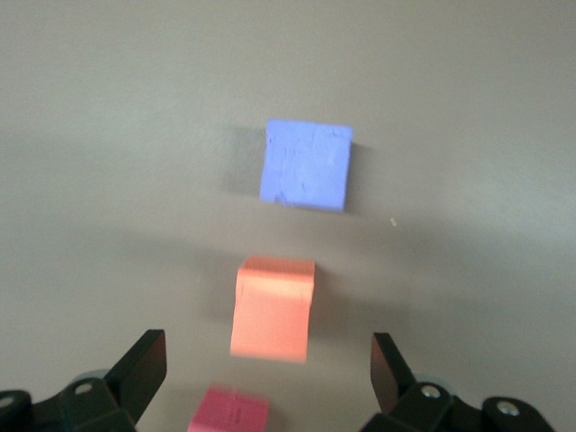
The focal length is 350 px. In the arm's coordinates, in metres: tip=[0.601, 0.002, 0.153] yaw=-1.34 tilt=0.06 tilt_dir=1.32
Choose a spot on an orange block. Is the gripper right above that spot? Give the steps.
Orange block: at (274, 287)
Going straight down, the gripper lands at: (283, 296)
Error right in the image ≈ -0.007 m
Error up in the image ≈ 0.007 m
Image right, in the arm's axes = (cos(yaw), sin(yaw)) = (cos(-1.34), sin(-1.34)) = (0.229, -0.973)
Image up, in the arm's axes = (-sin(yaw), cos(yaw)) = (0.973, 0.229)
Move = error right × image right + error up × image up = -0.007 × (0.229, -0.973) + 0.007 × (0.973, 0.229) = (0.005, 0.008) m
New position = tip + move = (0.601, 0.002) + (0.005, 0.008) = (0.606, 0.010) m
Length of the move = √(0.005² + 0.008²) = 0.009 m
Lined up (within 0.02 m)? 0.009 < 0.02, so yes
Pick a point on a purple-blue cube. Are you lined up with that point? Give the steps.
Purple-blue cube: at (304, 173)
Going straight down, the gripper lands at: (283, 296)
Error right in the image ≈ 0.017 m
Error up in the image ≈ 0.090 m
Image right, in the arm's axes = (cos(yaw), sin(yaw)) = (cos(-1.34), sin(-1.34)) = (0.229, -0.973)
Image up, in the arm's axes = (-sin(yaw), cos(yaw)) = (0.973, 0.229)
Move = error right × image right + error up × image up = 0.017 × (0.229, -0.973) + 0.090 × (0.973, 0.229) = (0.091, 0.004) m
New position = tip + move = (0.601, 0.002) + (0.091, 0.004) = (0.692, 0.006) m
Length of the move = √(0.091² + 0.004²) = 0.091 m
Lined up (within 0.02 m)? 0.091 ≥ 0.02, so no
